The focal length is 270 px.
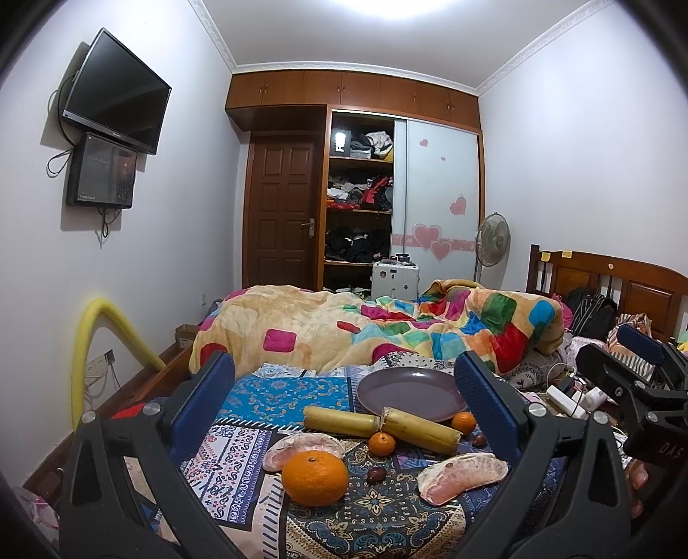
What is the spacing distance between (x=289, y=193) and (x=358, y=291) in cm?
132.2

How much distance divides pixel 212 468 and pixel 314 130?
306.1 centimetres

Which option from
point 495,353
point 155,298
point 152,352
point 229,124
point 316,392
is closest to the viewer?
point 316,392

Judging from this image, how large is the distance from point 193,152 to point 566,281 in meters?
2.727

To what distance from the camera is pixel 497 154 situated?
6.358 ft

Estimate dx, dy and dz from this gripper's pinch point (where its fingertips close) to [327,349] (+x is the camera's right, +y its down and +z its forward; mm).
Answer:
(-46, 163, 579)

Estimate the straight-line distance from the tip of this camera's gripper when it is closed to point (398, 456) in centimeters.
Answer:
24.8

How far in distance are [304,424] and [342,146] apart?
93.31 inches

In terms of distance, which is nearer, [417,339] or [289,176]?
[417,339]

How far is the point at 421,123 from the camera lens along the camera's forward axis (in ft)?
6.977

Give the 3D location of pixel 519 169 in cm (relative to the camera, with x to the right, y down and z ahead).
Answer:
(140.5, -87.0, 165.7)

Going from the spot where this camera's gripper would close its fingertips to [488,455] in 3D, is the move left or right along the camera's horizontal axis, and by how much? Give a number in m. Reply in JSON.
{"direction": "right", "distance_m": 0.170}

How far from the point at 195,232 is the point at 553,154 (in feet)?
8.967

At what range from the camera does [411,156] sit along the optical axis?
2.176m

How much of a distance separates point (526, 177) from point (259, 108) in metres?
2.412

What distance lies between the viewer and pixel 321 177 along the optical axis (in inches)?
85.54

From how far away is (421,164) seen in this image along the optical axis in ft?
7.182

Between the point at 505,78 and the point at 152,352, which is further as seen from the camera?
the point at 505,78

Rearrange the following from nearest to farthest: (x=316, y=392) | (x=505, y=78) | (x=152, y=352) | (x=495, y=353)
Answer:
(x=316, y=392) → (x=495, y=353) → (x=152, y=352) → (x=505, y=78)

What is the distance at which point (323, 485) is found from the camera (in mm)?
186

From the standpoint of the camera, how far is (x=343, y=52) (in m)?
1.748

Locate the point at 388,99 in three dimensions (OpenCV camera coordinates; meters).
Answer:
(0.409, -1.663, 2.055)

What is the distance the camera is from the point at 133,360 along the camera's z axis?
3.394ft

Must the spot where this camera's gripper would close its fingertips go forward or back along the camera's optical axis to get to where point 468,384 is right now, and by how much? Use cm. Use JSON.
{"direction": "back", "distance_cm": 3.6}

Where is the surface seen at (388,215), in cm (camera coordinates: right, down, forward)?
(40.3, -57.4, 238.0)

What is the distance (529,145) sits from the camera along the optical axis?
1.475 meters

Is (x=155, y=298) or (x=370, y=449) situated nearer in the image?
(x=370, y=449)
